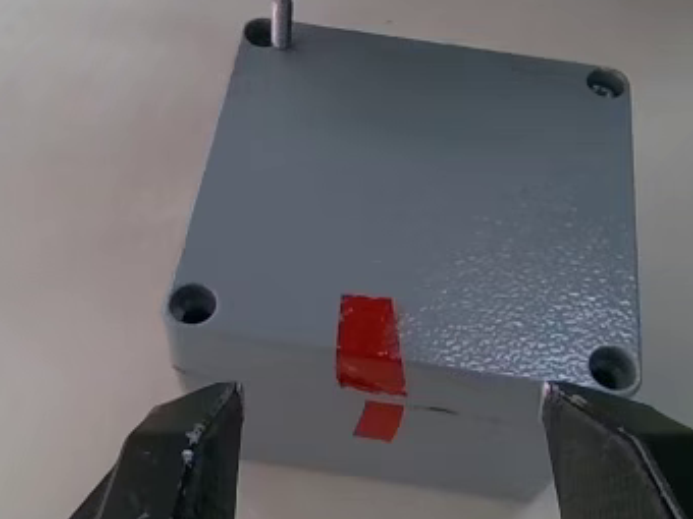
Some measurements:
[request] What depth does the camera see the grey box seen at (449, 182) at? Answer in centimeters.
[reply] 14.0 cm
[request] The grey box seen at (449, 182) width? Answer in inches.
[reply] 2.9 in
